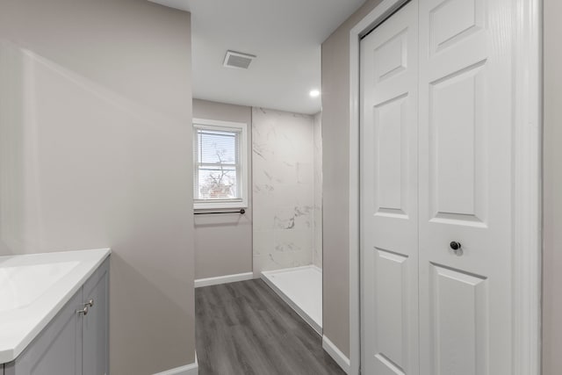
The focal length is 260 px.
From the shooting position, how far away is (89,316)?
1.22 metres

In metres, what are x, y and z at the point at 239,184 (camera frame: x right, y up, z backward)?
(-0.60, 0.04, -3.76)

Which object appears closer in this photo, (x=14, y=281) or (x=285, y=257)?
(x=14, y=281)

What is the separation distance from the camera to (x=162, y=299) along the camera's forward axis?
1.70 meters

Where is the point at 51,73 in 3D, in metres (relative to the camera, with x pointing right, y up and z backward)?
(-1.30, 0.65, -1.48)

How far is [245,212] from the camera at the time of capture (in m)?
3.72

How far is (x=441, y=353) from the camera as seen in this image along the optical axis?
125 cm

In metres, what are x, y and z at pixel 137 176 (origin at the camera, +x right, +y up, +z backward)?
(-0.91, 0.07, -1.66)

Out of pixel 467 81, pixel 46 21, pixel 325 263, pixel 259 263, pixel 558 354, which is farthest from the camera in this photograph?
pixel 259 263

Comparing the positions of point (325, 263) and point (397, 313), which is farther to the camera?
point (325, 263)

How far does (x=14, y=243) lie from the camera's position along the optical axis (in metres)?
1.42

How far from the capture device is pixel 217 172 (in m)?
3.67

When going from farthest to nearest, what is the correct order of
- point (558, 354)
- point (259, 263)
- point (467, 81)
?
point (259, 263)
point (467, 81)
point (558, 354)

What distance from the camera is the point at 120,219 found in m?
1.61

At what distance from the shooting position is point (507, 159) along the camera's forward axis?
1000mm

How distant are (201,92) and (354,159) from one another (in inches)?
90.1

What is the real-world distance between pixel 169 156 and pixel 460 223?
66.3 inches

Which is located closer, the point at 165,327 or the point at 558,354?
the point at 558,354

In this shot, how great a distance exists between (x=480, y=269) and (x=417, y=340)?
1.82 feet

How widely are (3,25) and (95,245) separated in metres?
1.29

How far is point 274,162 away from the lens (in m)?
3.89

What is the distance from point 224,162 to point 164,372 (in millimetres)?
2540

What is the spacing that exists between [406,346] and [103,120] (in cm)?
218
